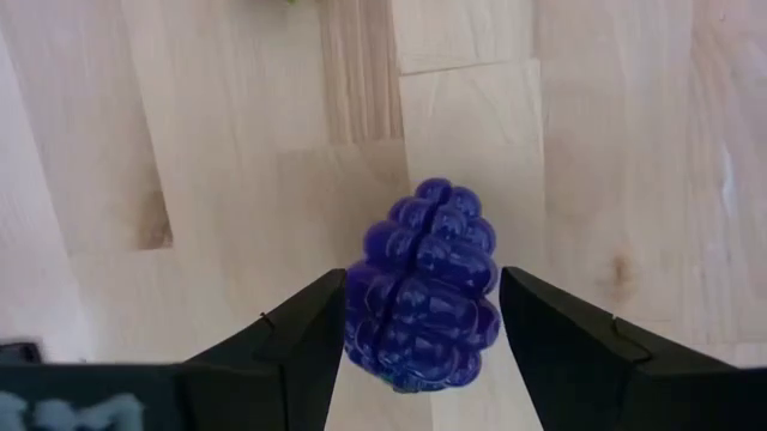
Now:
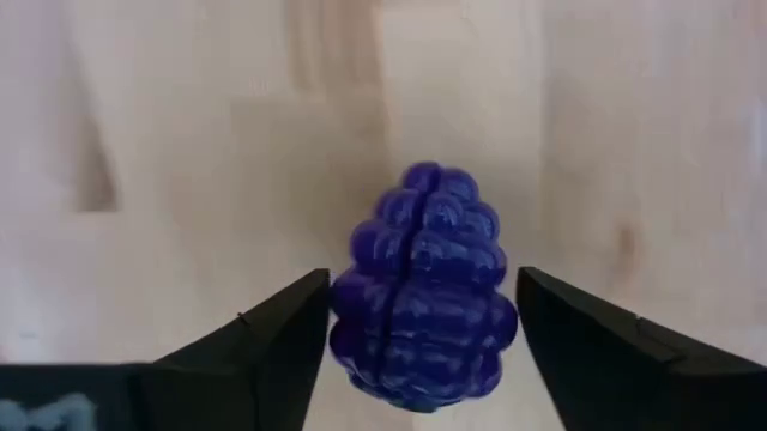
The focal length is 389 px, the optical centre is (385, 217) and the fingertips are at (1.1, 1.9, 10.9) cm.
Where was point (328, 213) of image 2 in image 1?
[355, 239]
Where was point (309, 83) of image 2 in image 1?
[344, 134]
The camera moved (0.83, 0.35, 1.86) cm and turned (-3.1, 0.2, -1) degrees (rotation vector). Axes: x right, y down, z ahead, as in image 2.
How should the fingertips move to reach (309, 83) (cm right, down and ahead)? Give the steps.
Same point in image 1: (344, 134)
Lens distortion: small
With the camera's turn undone = (344, 134) rotated by (3.1, -0.2, 1) degrees = (344, 111)
Parallax in x = 344 − 309 = 35 px
Pixels from centre = 344 − 385 = -41 px
Depth = (focal length × move right − pixels from centre × move ahead) / parallax = (389 × 0.83 − (-41) × 1.86) / 35 = (322.87 − (-76.26)) / 35 = 399.13 / 35 = 11.4 cm
Right of the camera = (x − centre x) × depth / focal length = (309 − 385) × 11.4 / 389 = -2.2 cm
Down from the camera = (y − centre y) × depth / focal length = (83 − 217) × 11.4 / 389 = -3.9 cm
From the fingertips = (right, down, depth) − fingertips = (-2.2, -3.9, 11.4) − (1.1, 1.9, 10.9) = (-3.3, -5.8, 0.5) cm
Between the fingers? no
